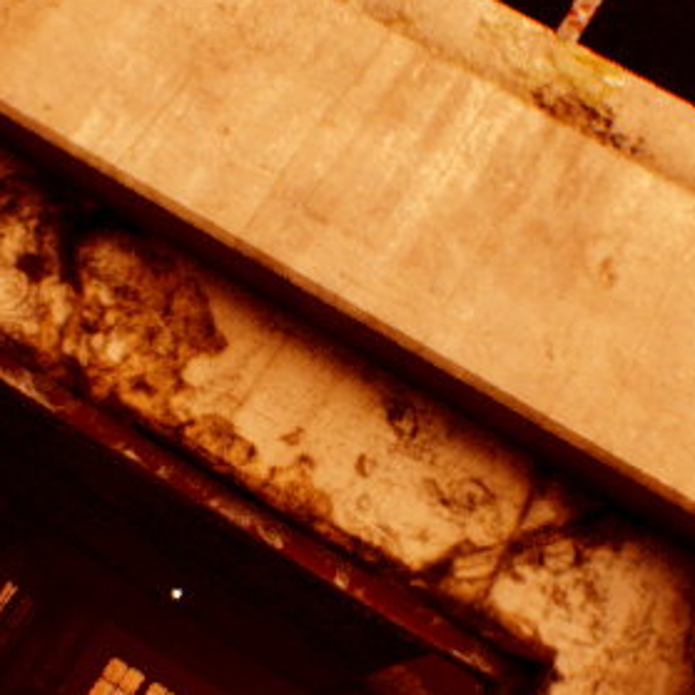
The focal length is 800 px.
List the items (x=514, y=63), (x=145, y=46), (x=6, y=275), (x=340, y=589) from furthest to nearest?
(x=514, y=63) → (x=145, y=46) → (x=6, y=275) → (x=340, y=589)

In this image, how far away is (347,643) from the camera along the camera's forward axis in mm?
5922

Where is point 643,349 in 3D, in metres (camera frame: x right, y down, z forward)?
(0.58, 0.01, 1.62)

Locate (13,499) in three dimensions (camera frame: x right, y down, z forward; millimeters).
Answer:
(-4207, 1939, 9701)

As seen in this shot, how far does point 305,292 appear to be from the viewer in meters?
1.57

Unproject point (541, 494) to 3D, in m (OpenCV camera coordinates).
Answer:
(0.39, 0.30, 1.59)

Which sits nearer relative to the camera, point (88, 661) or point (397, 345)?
point (397, 345)

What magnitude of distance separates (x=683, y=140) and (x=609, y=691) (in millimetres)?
1332

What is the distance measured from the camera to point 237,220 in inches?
62.7

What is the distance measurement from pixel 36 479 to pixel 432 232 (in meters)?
6.68

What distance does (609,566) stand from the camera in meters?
1.55

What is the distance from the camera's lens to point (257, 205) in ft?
5.30

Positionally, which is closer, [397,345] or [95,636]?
[397,345]

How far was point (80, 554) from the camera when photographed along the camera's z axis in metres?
10.6

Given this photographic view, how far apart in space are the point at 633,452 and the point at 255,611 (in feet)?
19.8

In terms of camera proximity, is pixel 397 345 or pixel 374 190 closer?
pixel 397 345

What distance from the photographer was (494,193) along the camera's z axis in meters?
1.73

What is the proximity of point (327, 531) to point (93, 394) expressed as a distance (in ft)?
1.77

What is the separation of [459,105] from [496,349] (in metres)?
0.59

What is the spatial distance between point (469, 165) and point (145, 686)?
82.2 ft

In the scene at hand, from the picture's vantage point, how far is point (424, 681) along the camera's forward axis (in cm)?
1537

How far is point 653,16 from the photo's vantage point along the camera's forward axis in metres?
4.39

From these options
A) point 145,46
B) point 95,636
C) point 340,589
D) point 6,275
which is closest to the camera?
point 340,589
